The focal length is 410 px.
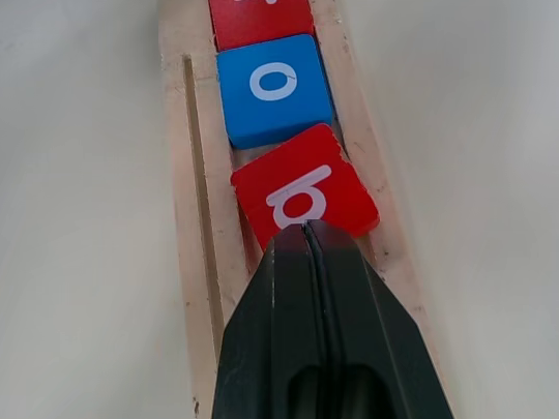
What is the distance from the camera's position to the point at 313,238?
0.274ft

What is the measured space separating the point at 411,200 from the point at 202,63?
80 millimetres

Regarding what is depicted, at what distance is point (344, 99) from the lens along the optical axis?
0.123 m

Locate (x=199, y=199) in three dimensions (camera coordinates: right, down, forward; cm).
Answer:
(-2.3, -0.3, 12.0)

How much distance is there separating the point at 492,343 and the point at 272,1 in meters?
0.121

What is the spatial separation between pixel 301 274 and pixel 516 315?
0.221 ft

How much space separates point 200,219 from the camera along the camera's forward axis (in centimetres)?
11.7

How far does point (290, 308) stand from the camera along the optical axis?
0.210ft

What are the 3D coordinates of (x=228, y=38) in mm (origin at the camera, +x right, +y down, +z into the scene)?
(-17, -55, 131)

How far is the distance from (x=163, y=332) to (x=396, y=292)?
0.065m

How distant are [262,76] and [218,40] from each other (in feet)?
0.072

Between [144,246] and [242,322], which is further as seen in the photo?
[144,246]

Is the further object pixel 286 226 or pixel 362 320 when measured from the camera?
pixel 286 226

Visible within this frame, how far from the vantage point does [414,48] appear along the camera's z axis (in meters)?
0.132

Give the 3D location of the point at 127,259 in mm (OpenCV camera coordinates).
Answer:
(-46, 15, 125)

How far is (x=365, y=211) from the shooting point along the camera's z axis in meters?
0.104

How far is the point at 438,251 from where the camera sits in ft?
0.360

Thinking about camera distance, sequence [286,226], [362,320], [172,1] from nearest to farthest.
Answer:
[362,320]
[286,226]
[172,1]

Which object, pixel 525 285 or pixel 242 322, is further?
pixel 525 285

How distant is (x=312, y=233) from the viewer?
87 mm

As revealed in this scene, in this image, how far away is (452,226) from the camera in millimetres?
111

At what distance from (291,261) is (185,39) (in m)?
0.100

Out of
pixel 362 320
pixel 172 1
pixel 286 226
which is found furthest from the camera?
pixel 172 1
